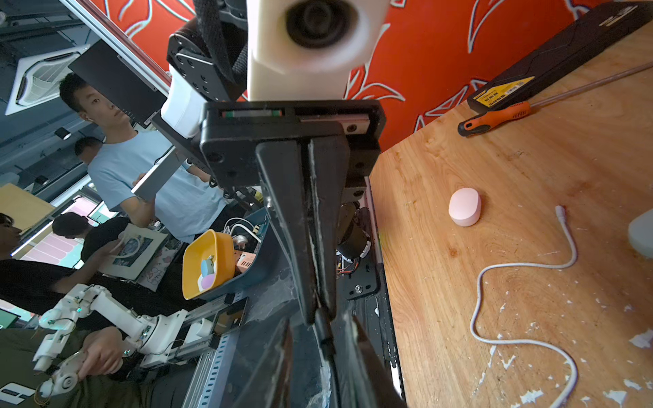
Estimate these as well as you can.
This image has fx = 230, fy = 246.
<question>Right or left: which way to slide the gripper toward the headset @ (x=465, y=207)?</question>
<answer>right</answer>
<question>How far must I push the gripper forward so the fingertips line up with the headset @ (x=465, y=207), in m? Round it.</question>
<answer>0.25</answer>
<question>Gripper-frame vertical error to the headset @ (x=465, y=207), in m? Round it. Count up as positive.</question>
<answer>-0.08</answer>
